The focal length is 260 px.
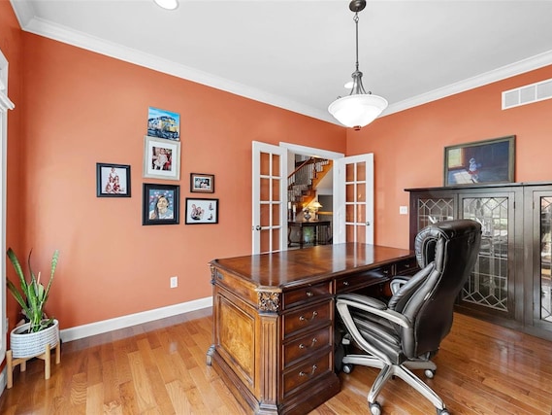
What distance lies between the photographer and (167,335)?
2547 millimetres

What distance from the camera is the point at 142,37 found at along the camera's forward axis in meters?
2.53

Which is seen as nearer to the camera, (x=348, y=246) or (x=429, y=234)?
(x=429, y=234)

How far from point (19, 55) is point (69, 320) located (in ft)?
7.53

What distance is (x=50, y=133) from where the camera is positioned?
2.40m

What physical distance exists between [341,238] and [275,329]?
10.9ft

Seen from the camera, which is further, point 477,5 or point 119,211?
point 119,211

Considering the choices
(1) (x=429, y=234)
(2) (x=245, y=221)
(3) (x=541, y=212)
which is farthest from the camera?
(2) (x=245, y=221)

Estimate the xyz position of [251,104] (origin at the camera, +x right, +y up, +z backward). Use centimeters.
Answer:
(-32, 141, -358)

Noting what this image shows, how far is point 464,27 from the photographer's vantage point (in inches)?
86.9

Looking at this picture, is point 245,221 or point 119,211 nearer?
point 119,211

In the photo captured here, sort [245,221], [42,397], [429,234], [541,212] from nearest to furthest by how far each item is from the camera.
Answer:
1. [429,234]
2. [42,397]
3. [541,212]
4. [245,221]

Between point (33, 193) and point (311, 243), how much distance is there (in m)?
5.67

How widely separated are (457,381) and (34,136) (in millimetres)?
3854

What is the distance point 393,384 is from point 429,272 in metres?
0.99

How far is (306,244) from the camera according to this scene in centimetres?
681

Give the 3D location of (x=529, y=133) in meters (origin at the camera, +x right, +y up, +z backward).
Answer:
(2.76, 0.80, -2.67)

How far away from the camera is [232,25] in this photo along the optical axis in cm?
232

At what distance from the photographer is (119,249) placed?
2721mm

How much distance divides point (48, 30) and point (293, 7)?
7.04 feet

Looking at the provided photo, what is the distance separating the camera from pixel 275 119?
150 inches

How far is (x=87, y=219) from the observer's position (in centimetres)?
256

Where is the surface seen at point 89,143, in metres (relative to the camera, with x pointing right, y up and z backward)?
(-1.75, 0.61, -2.56)
